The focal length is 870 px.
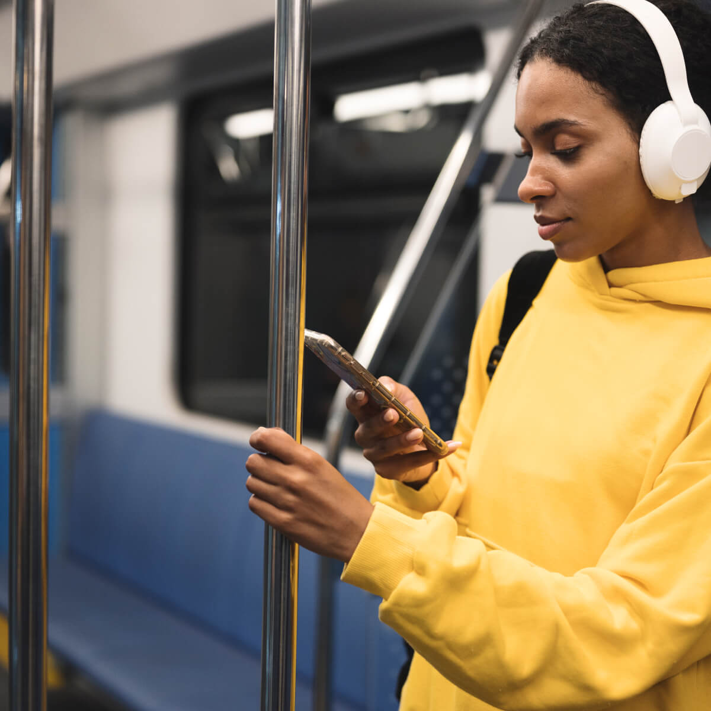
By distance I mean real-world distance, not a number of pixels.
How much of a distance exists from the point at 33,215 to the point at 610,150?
579 millimetres

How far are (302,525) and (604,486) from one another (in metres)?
0.31

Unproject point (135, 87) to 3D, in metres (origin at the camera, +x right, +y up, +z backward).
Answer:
(-1.01, 1.23, -3.98)

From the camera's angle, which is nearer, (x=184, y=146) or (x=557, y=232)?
(x=557, y=232)

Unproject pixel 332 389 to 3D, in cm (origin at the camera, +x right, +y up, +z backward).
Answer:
(-12, -18, -462)

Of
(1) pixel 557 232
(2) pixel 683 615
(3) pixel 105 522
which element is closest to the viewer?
(2) pixel 683 615

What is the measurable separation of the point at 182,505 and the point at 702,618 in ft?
9.54

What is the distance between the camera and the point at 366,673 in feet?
6.89

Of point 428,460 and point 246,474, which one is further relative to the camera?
point 246,474

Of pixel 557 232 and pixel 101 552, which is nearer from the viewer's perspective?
pixel 557 232

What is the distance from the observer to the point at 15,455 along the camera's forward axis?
91cm

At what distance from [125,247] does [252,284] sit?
940mm

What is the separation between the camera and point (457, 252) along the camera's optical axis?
3.65 meters

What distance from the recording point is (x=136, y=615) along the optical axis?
3.23m

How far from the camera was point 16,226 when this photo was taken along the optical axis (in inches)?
36.1

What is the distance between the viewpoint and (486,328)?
3.49 feet

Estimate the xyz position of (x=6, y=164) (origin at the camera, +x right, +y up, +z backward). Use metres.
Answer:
(-1.71, 0.94, -4.26)

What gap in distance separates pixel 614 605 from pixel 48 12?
796 millimetres

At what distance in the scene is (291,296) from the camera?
0.67 metres

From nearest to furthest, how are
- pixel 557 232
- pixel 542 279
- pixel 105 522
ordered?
pixel 557 232 → pixel 542 279 → pixel 105 522

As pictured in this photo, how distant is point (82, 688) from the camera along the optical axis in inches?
129

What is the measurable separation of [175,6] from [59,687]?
2.57m

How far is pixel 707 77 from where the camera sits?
2.78 feet
